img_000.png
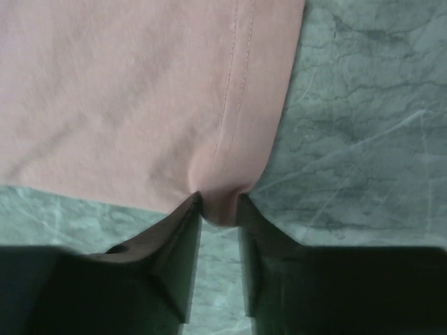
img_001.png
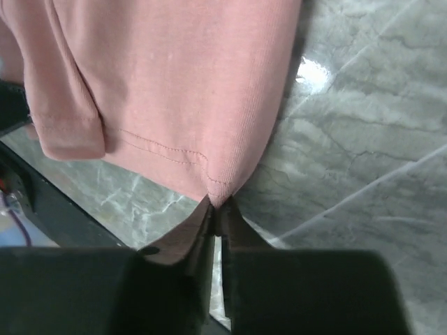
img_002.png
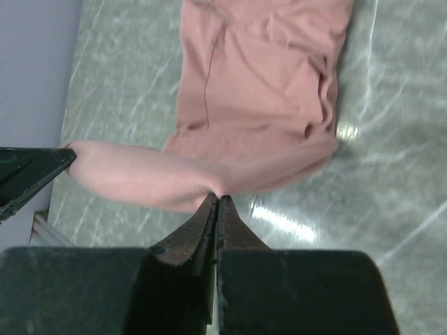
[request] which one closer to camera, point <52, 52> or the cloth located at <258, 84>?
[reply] The cloth located at <258, 84>
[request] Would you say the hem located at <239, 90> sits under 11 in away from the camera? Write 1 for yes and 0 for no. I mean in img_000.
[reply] 1
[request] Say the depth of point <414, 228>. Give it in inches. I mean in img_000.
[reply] 5.4 in
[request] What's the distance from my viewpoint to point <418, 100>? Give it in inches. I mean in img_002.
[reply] 10.6 in
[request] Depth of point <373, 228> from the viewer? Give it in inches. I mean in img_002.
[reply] 11.4 in
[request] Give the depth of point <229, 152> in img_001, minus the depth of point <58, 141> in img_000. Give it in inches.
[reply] -1.7 in
